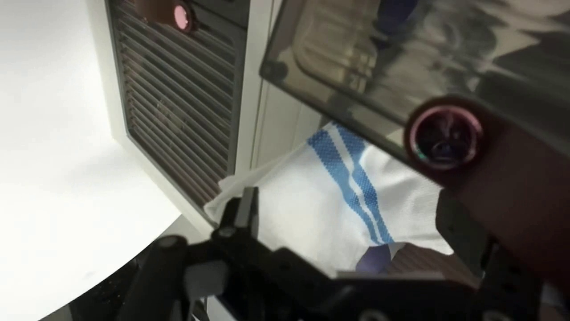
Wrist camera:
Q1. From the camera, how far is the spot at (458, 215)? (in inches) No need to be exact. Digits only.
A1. 6

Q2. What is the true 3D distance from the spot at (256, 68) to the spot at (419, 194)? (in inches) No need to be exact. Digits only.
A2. 5

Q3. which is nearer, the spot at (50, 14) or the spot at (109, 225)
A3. spot at (50, 14)

